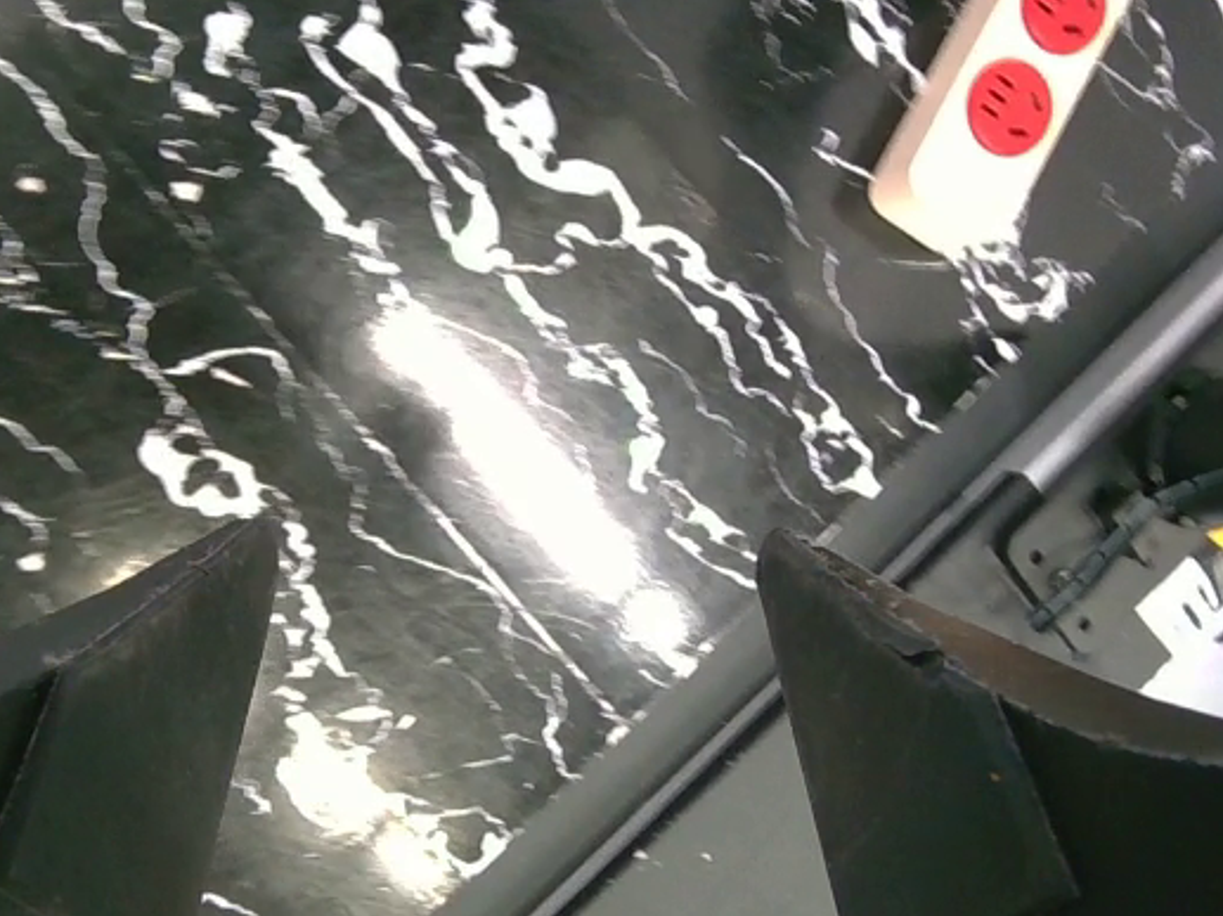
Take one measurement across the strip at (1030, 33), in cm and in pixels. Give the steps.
Physical size: about 5.3 cm
Endpoints: (967, 0), (1095, 68)
Size in the image = sqrt((1095 - 967)^2 + (68 - 0)^2) = 145 px
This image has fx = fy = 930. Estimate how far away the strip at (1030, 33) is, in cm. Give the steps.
Depth = focal length * physical size / size in the image = 930 * 5.3 / 145 = 34.0 cm
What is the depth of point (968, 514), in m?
0.395
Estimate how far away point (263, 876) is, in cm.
33.6
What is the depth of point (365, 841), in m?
0.343
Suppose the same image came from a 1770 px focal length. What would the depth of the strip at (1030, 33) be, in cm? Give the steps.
Depth = focal length * physical size / size in the image = 1770 * 5.3 / 145 = 64.7 cm
